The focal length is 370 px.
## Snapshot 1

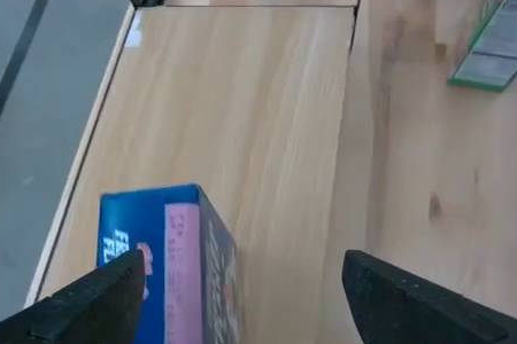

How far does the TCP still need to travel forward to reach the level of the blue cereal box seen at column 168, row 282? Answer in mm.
14 mm
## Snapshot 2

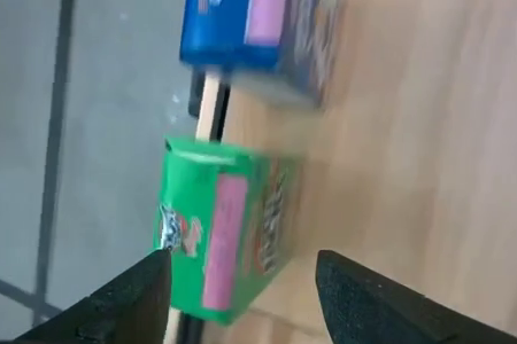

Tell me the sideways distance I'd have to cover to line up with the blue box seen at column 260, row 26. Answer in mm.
right 7 mm
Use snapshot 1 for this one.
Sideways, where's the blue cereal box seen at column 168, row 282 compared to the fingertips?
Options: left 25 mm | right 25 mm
left 25 mm
